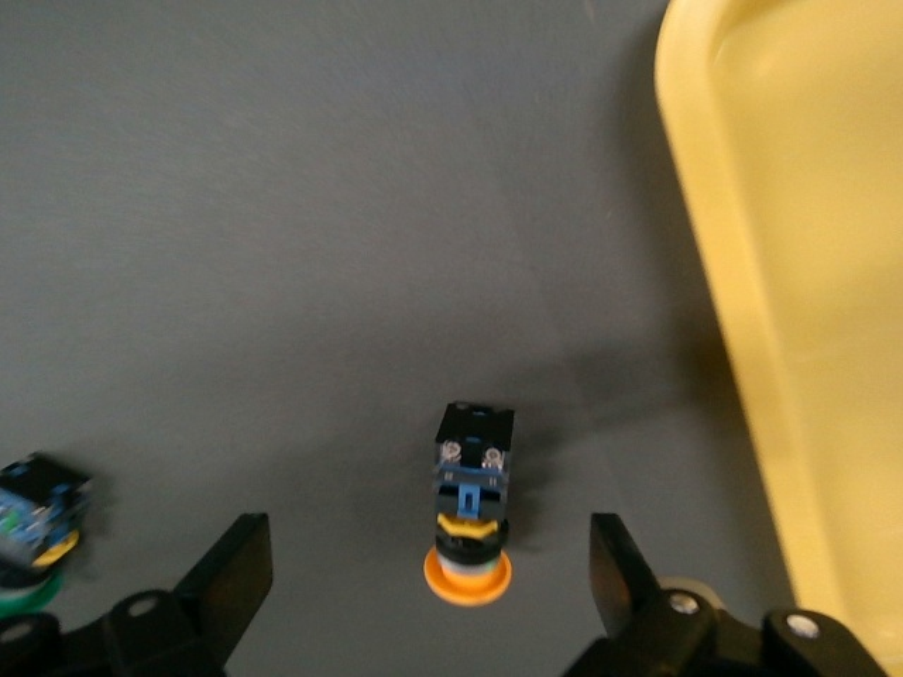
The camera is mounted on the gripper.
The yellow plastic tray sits 185 millimetres from the camera.
